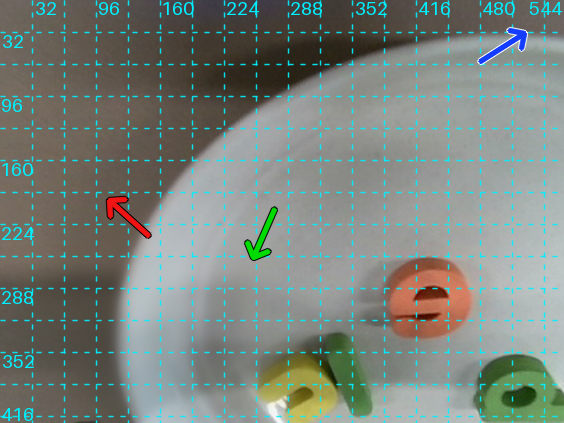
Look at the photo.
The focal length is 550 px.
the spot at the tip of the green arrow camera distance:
170 mm
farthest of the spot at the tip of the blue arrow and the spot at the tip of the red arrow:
The spot at the tip of the red arrow
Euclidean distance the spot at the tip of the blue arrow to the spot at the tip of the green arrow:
98 mm
